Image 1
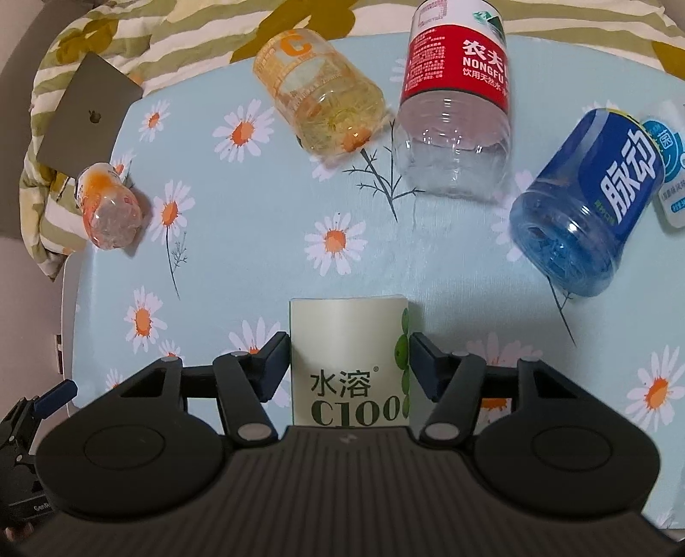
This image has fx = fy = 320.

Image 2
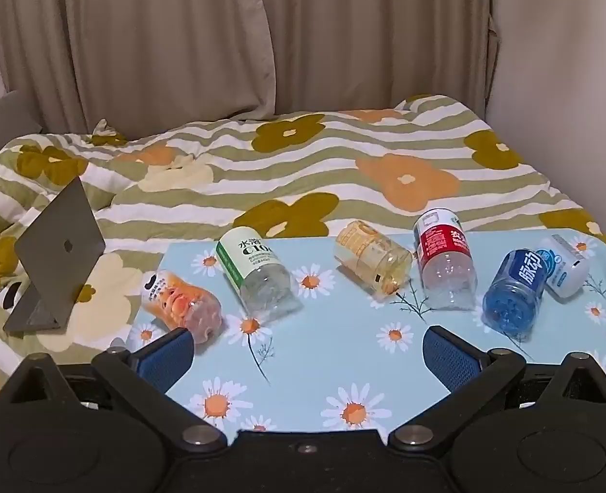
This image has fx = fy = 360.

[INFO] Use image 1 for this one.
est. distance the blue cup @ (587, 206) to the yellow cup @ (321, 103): 14.2 cm
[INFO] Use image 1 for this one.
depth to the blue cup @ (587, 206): 10.6 cm
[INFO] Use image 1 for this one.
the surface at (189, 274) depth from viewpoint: 23.4 cm
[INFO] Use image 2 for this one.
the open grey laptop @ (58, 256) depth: 62.8 cm
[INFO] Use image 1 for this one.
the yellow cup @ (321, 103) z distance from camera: 15.8 cm
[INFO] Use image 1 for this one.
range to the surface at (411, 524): 3.4 cm
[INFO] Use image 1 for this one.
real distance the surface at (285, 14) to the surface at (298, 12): 3.9 cm
